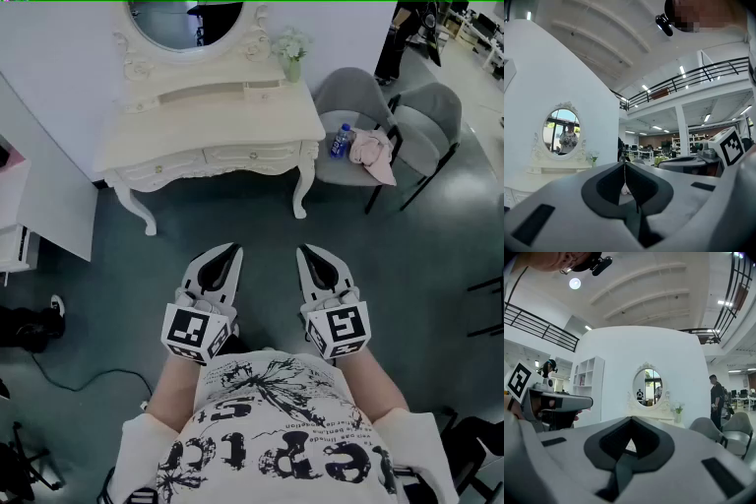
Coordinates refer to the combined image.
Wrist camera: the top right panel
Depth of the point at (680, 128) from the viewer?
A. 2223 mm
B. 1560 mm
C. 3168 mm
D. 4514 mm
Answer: A. 2223 mm
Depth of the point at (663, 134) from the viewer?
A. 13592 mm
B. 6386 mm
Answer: B. 6386 mm
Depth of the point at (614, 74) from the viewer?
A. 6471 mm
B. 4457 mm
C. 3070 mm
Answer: B. 4457 mm
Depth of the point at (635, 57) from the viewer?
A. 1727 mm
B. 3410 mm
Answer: B. 3410 mm
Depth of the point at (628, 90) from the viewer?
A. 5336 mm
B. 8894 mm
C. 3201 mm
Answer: A. 5336 mm
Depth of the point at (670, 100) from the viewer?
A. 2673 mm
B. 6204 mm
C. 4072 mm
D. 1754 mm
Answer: A. 2673 mm
